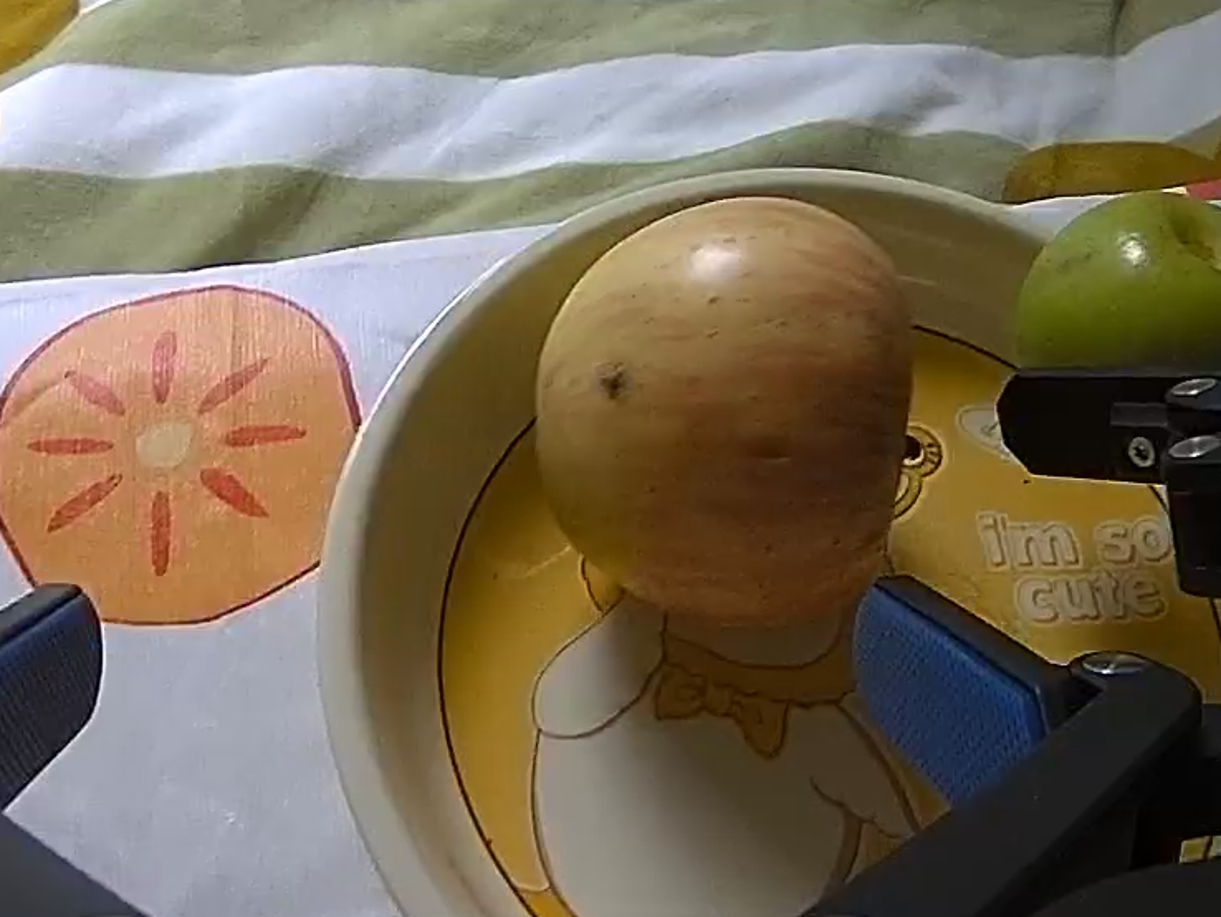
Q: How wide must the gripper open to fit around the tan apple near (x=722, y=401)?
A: 6.0 cm.
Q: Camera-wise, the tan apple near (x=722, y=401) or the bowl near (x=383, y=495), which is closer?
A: The tan apple.
